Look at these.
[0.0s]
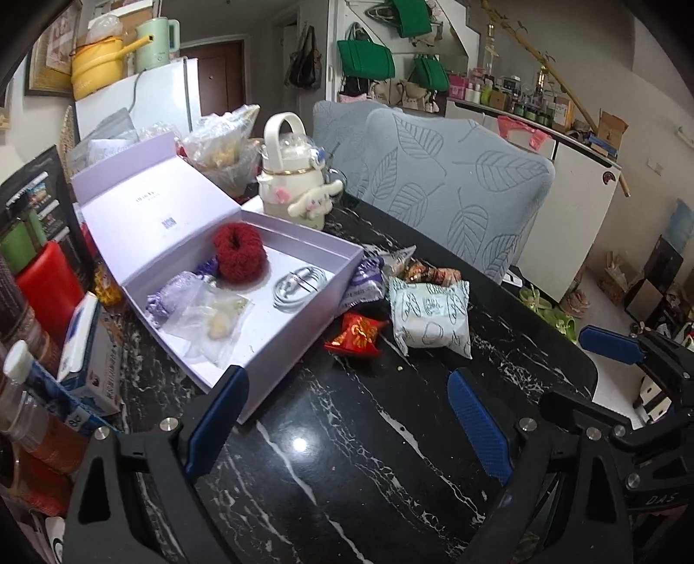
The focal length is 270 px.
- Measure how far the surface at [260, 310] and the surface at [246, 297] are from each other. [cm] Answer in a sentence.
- That's roughly 3.2 cm.
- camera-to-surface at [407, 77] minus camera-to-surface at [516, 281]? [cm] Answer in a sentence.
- The surface at [407, 77] sits 46.2 cm further back.
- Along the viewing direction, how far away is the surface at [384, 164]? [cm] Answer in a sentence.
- The depth is 55.8 cm.
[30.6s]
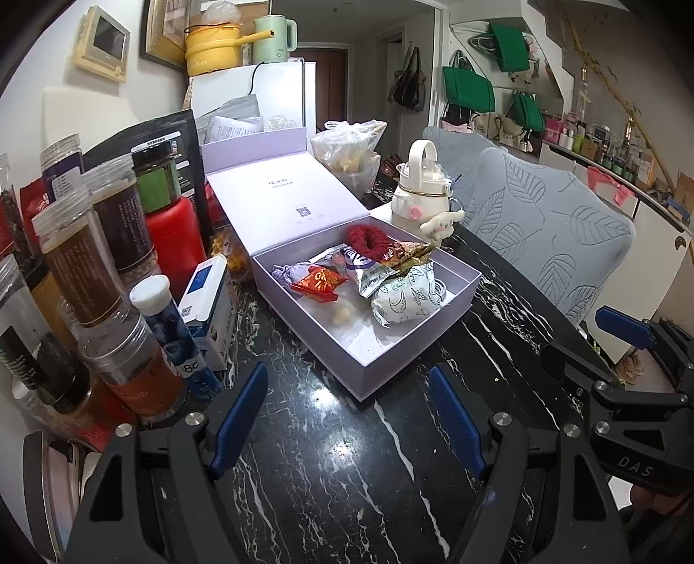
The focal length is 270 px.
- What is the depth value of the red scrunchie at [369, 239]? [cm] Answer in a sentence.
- I'd say 40.9 cm.
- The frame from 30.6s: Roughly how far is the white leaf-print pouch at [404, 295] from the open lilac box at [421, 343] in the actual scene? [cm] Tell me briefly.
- ~5.6 cm
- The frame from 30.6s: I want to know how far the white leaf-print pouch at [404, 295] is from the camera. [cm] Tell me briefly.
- Maybe 28.9 cm.
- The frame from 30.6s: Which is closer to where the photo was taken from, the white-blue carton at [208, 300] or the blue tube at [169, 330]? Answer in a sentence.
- It's the blue tube.
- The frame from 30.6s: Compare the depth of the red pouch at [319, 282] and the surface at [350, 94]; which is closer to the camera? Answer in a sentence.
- That would be the red pouch at [319, 282].
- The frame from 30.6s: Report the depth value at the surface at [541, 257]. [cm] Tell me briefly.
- About 45.5 cm.
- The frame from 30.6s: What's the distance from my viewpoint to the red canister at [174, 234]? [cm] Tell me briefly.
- Somewhere near 25.6 cm.
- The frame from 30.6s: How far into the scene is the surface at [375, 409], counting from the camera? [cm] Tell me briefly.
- Approximately 24.1 cm.
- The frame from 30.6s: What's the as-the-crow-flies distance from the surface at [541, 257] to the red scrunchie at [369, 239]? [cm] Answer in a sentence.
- My estimate is 38.6 cm.
